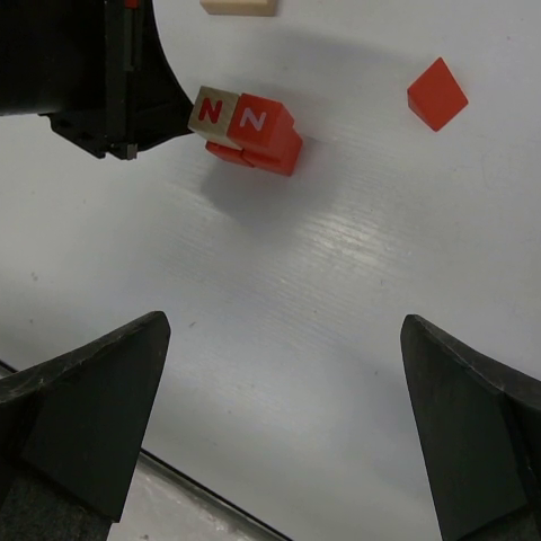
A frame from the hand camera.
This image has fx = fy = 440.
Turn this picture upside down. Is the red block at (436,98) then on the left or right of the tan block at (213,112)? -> Left.
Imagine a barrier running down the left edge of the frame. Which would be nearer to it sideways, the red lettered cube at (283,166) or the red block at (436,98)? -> The red lettered cube.
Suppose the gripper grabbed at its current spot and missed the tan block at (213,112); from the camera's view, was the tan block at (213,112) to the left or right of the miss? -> Left.
